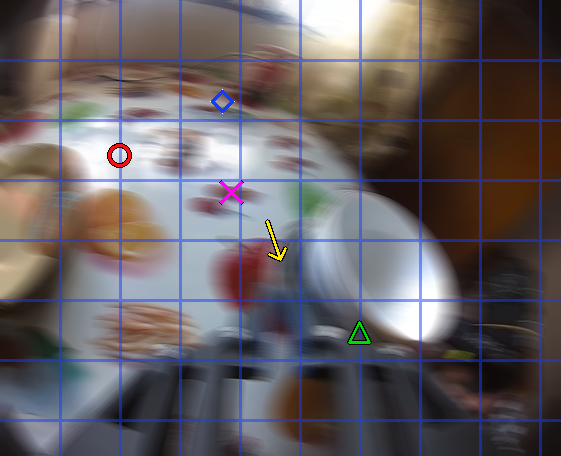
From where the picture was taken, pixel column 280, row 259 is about 0.134 m away.
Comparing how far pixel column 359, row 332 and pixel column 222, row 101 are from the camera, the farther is pixel column 222, row 101.
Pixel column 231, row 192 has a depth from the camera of 0.213 m.
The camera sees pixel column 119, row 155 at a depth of 0.170 m.
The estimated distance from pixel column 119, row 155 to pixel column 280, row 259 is 0.201 m.
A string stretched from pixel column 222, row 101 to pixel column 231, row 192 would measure 0.253 m.
